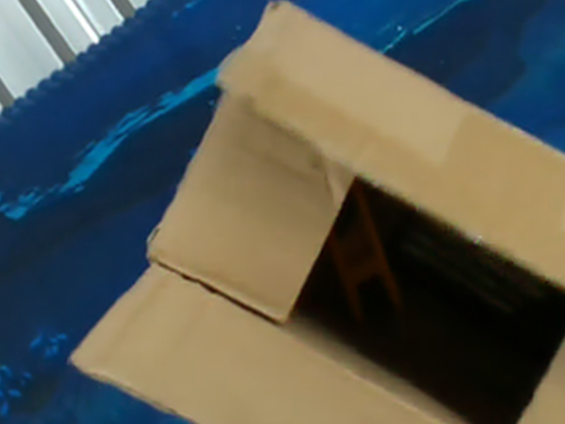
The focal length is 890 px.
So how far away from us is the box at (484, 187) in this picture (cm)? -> 30.0 cm
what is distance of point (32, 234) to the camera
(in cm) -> 48.0 cm
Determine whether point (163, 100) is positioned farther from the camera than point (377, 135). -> Yes
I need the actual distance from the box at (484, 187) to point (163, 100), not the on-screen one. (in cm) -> 22.3 cm
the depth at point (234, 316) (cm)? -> 32.9 cm
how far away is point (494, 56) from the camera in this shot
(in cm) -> 45.9 cm
